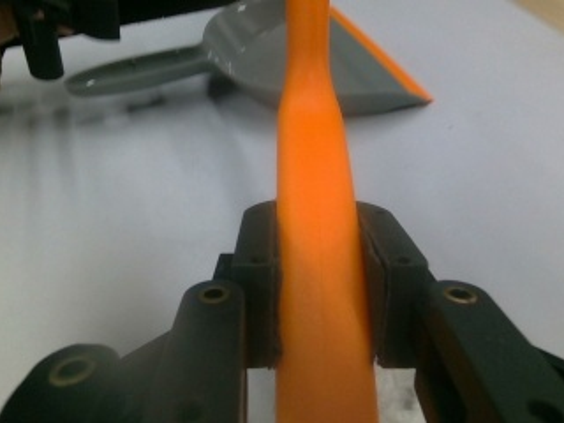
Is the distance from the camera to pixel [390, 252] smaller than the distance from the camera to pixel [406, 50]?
Yes

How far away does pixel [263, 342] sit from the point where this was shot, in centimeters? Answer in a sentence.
The distance between the lens and pixel [263, 342] is 7.9 cm.

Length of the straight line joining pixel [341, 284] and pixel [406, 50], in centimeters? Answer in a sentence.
The straight-line distance between pixel [341, 284] and pixel [406, 50] is 31.9 cm.

